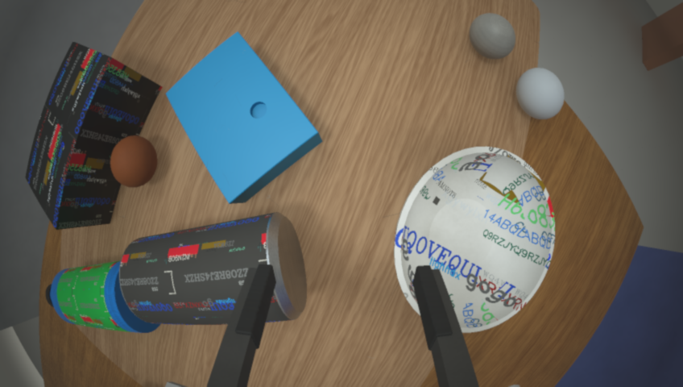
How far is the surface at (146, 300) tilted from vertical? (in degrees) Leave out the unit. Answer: 80
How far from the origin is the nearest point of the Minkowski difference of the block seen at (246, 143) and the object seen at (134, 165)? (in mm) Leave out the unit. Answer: 37
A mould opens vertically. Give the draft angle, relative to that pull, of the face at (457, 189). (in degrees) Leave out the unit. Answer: 53
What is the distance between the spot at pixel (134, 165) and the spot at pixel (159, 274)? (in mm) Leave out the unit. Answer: 90
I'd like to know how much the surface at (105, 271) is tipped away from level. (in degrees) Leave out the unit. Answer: 58
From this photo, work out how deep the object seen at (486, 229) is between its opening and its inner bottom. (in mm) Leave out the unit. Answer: 38
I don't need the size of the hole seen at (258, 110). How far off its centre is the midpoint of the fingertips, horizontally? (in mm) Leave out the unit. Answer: 107
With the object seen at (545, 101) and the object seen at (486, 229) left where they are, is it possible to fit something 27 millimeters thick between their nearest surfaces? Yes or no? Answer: yes
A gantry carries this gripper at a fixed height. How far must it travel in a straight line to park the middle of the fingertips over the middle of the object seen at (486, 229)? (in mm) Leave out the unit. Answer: 87
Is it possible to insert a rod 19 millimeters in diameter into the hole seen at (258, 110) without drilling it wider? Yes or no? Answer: no
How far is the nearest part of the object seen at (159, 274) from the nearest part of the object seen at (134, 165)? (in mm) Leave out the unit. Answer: 42
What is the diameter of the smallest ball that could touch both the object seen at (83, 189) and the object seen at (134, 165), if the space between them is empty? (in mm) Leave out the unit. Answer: 7
